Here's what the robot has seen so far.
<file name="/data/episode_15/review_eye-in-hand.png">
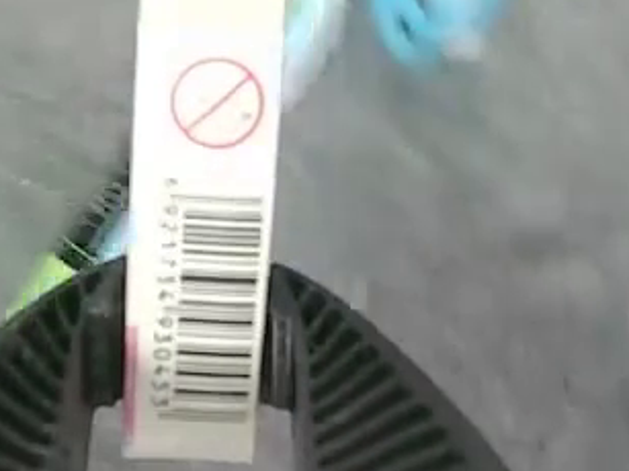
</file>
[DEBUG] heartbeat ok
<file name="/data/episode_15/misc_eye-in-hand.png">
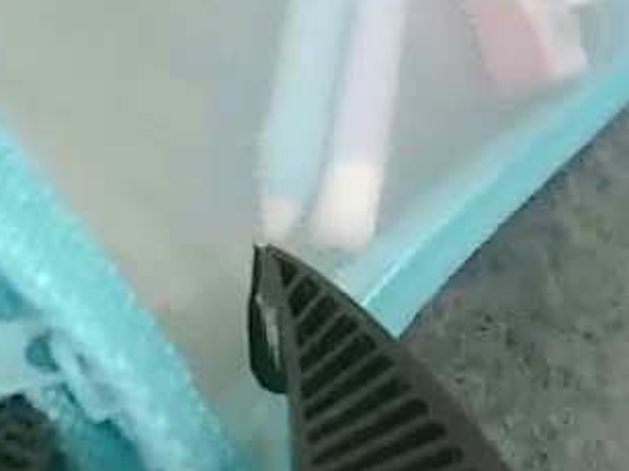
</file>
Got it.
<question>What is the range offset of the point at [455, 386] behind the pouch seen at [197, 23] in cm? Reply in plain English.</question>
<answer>Along the depth axis, the point at [455, 386] lies beyond the pouch seen at [197, 23] by 3 cm.</answer>
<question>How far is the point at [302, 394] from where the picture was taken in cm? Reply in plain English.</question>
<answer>Seen from the camera, the point at [302, 394] lies at a depth of 11 cm.</answer>
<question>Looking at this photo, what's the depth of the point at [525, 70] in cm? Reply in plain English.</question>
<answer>In camera coordinates, the point at [525, 70] has a depth of 22 cm.</answer>
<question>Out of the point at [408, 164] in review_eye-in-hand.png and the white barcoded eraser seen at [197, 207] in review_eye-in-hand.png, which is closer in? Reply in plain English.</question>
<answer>Between the point at [408, 164] in review_eye-in-hand.png and the white barcoded eraser seen at [197, 207] in review_eye-in-hand.png, the one that comes first in depth is the white barcoded eraser seen at [197, 207] in review_eye-in-hand.png.</answer>
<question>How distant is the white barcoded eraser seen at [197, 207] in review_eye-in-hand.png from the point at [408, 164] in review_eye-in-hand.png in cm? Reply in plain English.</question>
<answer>The straight-line distance between the point at [408, 164] in review_eye-in-hand.png and the white barcoded eraser seen at [197, 207] in review_eye-in-hand.png is 15 cm.</answer>
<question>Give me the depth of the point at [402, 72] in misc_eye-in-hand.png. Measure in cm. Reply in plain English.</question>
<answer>The distance between the lens and the point at [402, 72] in misc_eye-in-hand.png is 21 cm.</answer>
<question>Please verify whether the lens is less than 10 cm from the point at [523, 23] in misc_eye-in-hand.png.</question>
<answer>no</answer>
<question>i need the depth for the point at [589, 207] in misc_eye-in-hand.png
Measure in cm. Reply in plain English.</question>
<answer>The camera's distance to the point at [589, 207] in misc_eye-in-hand.png comes out to 24 cm.</answer>
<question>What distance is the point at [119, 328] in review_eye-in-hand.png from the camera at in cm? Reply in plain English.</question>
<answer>The point at [119, 328] in review_eye-in-hand.png lies at roughly 12 cm from the camera.</answer>
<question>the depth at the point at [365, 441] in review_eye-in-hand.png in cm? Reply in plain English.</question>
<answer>Along the camera's viewing axis, the point at [365, 441] in review_eye-in-hand.png is 10 cm out.</answer>
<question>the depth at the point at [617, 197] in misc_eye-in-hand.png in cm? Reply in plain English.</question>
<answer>The point at [617, 197] in misc_eye-in-hand.png lies at roughly 24 cm from the camera.</answer>
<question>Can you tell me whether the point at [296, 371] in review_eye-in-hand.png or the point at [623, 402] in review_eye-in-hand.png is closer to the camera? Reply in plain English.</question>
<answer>The nearer to the camera, of the point at [296, 371] in review_eye-in-hand.png and the point at [623, 402] in review_eye-in-hand.png, is the point at [296, 371] in review_eye-in-hand.png.</answer>
